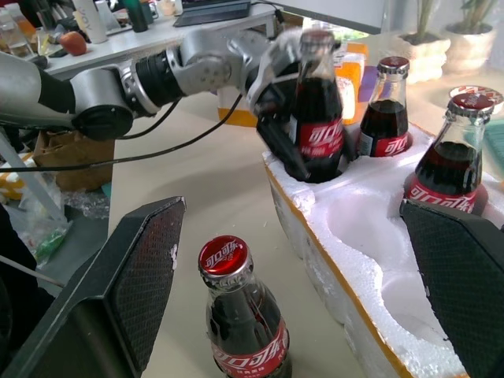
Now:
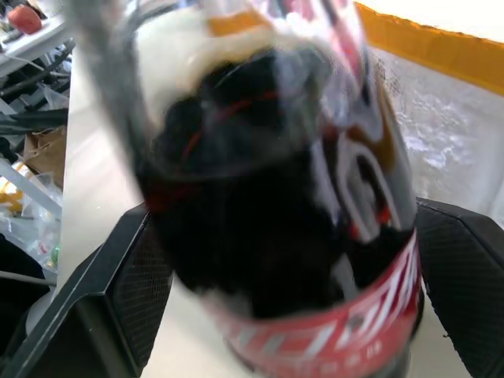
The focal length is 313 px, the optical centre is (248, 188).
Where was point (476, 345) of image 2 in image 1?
on the gripper
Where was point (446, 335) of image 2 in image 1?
out of view
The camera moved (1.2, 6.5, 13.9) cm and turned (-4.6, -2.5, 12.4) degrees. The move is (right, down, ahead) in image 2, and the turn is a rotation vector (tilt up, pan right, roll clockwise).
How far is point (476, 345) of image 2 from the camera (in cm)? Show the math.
Same point in image 1: it moves with the camera, so can't triangulate
Estimated depth ≈ 6.5 cm
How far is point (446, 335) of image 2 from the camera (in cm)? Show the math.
Same point in image 1: out of view, so can't triangulate
Estimated depth ≈ 8.6 cm
